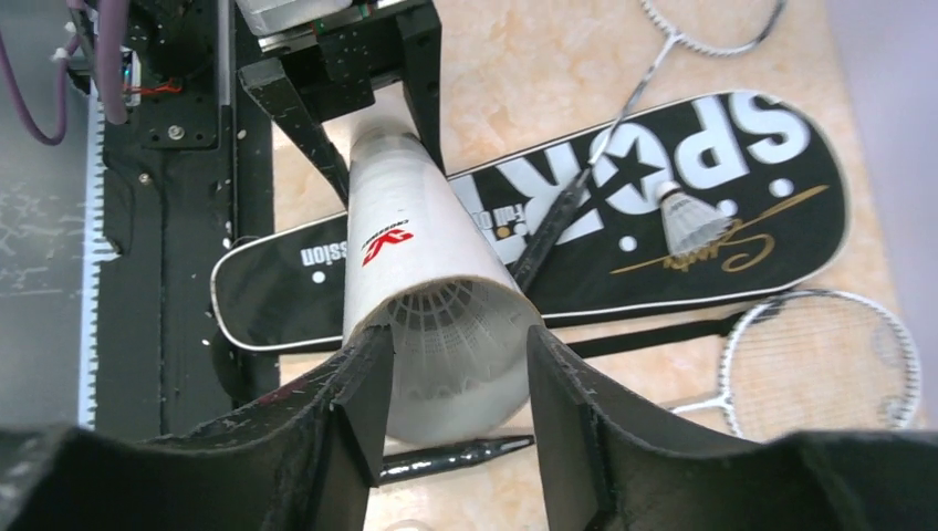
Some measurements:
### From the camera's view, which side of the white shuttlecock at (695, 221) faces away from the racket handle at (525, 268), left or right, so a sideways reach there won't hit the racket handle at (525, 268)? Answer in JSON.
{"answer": "right"}

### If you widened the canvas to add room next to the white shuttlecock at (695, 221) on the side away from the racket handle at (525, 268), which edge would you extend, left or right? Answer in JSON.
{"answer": "right"}

